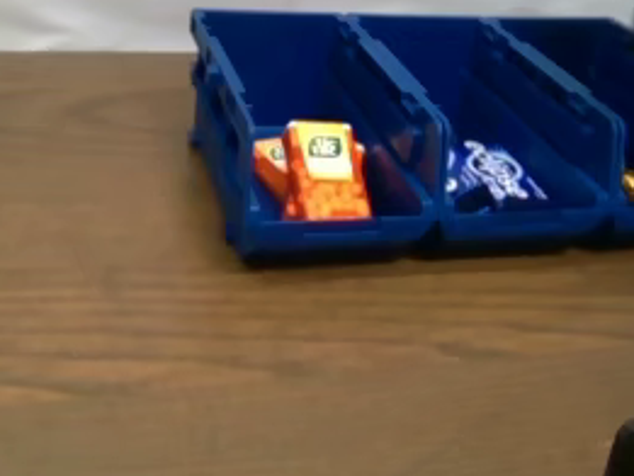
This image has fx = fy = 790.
Q: What's the length of the vector from the tray at <348, 231> to the spot at pixel <270, 460>? (in millimetres) Answer in JSON.
A: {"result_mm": 126}
Q: Is it the case that the tray at <348, 231> lies farther from the camera than the spot at pixel <251, 467>? Answer in JSON.
A: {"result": true}
Q: Range to the spot at pixel <91, 219>? (in millimetres) Answer in JSON.
A: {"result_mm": 417}
Q: From where the camera is, is the spot at pixel <574, 161> the more distant one compared to the spot at pixel <270, 460>? Answer in JSON.
A: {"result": true}
Q: is the spot at pixel <443, 210> closer than 900 millimeters to the camera
Answer in JSON.
A: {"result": true}
Q: The spot at pixel <251, 467> to the spot at pixel <178, 100>, how far? (in millimetres) Answer in JSON.
A: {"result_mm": 309}
